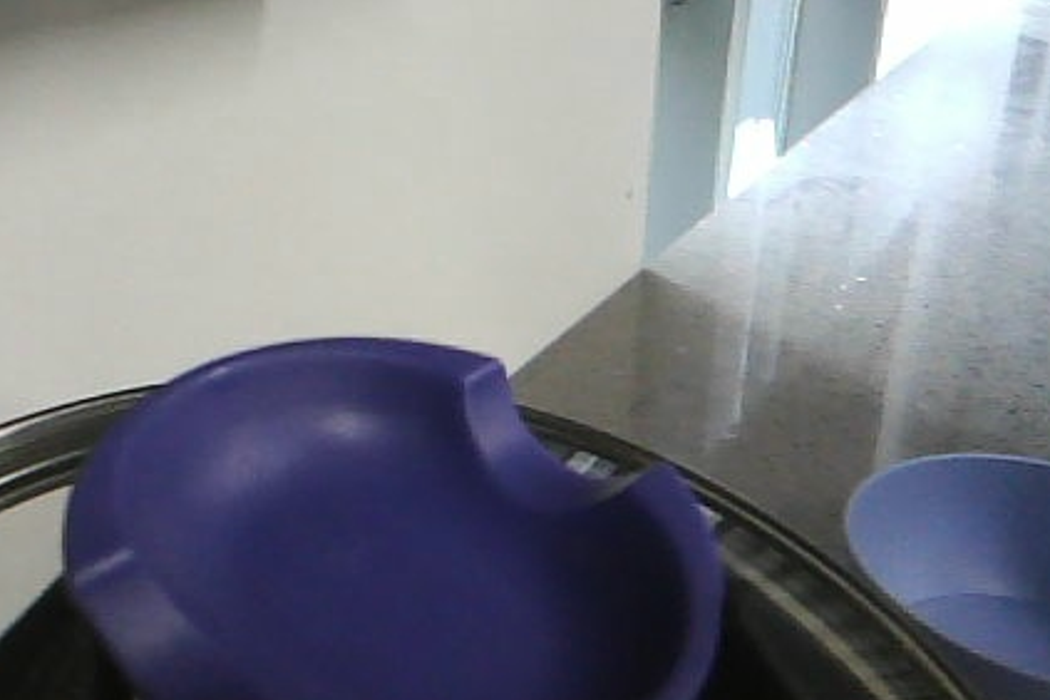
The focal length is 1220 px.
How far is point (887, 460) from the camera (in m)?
0.62
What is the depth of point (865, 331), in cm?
75.1
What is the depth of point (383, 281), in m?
0.56
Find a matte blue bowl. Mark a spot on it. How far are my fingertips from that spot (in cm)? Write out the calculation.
Where the fingertips would meet: pixel (409, 653), depth ≈ 11.6 cm
Matte blue bowl: pixel (338, 567), depth ≈ 12.2 cm
Forward = object depth - fingertip depth = 12.2 - 11.6 = 0.6 cm
Right of the fingertips ≈ -0.7 cm
Down from the fingertips ≈ -0.7 cm
Distance = √(forward² + right² + down²) = √(0.6² + (-0.7)² + (-0.7)²) = 1.2 cm
